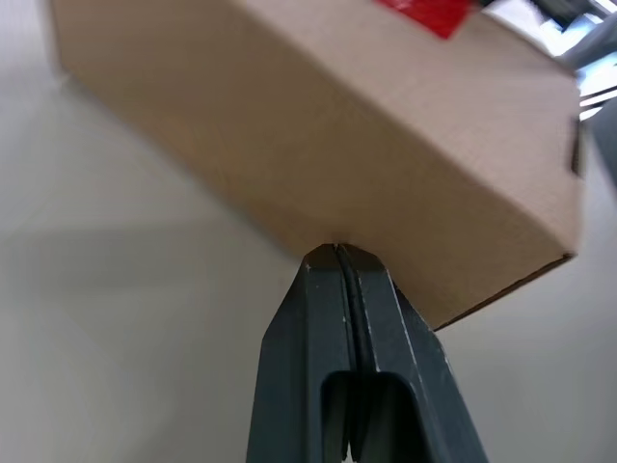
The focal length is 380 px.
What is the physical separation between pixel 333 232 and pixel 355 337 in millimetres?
38

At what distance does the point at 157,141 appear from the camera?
0.124 m

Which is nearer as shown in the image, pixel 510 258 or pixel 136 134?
pixel 510 258

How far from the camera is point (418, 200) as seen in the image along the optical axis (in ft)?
0.254

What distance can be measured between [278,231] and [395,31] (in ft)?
0.201

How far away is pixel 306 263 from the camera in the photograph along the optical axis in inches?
2.93

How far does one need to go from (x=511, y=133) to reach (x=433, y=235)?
0.031 m

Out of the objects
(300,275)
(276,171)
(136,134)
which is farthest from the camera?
(136,134)

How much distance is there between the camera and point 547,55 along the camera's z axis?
147 mm

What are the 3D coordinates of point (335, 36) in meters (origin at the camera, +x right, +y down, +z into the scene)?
(0.006, -0.041, 0.078)

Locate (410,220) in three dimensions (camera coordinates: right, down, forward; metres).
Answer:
(0.022, -0.003, 0.082)

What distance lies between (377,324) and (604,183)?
0.266 meters

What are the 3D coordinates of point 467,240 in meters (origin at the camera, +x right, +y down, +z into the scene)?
(0.033, 0.001, 0.078)

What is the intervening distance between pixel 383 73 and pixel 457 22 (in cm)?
5.5

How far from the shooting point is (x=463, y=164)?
0.070m

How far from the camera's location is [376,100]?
0.234 feet

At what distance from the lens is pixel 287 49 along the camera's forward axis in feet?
0.239

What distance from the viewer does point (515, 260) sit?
7.5 centimetres

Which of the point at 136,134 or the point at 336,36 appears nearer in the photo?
the point at 336,36

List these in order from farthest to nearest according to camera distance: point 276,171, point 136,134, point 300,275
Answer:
point 136,134
point 276,171
point 300,275

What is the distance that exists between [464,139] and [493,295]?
0.035 metres

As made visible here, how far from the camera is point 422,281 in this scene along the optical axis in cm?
9.0
